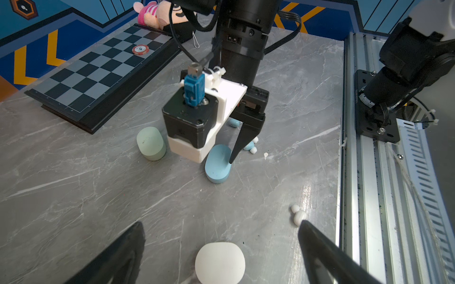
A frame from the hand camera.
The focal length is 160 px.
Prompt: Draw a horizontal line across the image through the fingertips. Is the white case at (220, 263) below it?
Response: yes

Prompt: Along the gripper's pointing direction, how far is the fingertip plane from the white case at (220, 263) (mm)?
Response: 44

